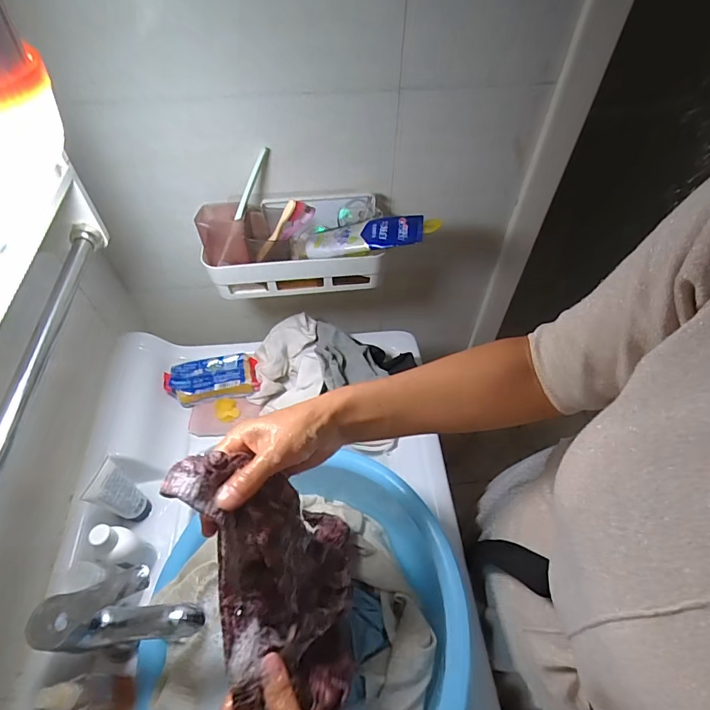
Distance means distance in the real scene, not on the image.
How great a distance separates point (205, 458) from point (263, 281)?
330mm

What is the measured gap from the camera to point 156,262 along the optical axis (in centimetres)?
69.3

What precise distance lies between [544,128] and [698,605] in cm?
58.1

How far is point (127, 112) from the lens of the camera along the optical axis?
520 millimetres

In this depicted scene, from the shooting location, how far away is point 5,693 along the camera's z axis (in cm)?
41.4

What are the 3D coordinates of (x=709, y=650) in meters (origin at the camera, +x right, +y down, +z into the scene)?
(0.159, 0.132, 0.194)

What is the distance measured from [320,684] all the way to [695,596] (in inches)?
11.40

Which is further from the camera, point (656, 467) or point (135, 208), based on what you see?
point (135, 208)

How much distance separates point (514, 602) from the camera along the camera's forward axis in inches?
16.88

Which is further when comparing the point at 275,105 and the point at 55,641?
the point at 275,105

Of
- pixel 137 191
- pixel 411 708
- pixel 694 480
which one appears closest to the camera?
pixel 694 480

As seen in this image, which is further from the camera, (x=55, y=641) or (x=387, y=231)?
(x=387, y=231)

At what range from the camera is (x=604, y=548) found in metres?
0.249

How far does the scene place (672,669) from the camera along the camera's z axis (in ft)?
0.674

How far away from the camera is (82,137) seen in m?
0.529

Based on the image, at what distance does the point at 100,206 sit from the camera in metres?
0.601

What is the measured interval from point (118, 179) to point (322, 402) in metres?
0.442

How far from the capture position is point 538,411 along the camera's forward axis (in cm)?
40.0

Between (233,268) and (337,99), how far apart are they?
245 mm

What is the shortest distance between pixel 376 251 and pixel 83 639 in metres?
0.532

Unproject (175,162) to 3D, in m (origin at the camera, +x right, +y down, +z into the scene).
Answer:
(-0.240, -0.257, 0.578)

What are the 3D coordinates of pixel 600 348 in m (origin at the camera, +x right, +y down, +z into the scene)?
(0.180, -0.005, 0.317)

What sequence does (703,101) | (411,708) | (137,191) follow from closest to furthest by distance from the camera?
(411,708) < (137,191) < (703,101)
